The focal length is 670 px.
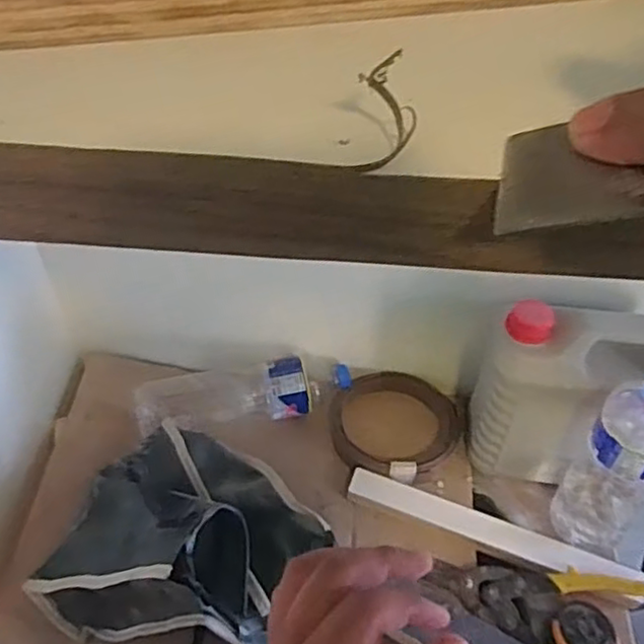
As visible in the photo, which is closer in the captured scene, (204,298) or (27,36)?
(27,36)

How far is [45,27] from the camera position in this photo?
0.816 ft

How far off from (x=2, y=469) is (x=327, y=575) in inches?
22.35

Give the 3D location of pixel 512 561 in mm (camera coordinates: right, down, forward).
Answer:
(207, 264, 766)

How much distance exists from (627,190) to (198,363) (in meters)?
0.817

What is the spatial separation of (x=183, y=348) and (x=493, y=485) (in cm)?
44.6

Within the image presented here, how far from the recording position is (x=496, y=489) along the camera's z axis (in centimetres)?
83.6

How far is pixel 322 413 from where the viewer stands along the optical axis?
0.905 meters

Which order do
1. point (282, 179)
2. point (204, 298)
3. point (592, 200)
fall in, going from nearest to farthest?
point (592, 200) → point (282, 179) → point (204, 298)

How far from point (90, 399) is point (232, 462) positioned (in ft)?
0.771

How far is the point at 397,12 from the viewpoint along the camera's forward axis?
0.265 m

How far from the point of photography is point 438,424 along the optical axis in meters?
0.895

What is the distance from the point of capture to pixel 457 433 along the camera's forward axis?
873mm

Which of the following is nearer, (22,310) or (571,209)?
(571,209)

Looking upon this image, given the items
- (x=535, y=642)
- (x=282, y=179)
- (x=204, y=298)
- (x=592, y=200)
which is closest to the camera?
(x=592, y=200)

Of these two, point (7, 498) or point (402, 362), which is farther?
point (402, 362)

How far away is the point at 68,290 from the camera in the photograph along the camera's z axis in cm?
85.6

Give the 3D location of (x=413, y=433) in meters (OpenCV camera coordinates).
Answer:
(0.116, 0.146, 0.895)

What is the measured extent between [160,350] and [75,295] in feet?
0.470

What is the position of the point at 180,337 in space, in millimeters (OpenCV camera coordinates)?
(-203, 22, 932)

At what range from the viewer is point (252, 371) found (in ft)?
2.757

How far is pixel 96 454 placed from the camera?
83.3 centimetres

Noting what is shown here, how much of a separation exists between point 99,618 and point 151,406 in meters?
0.252
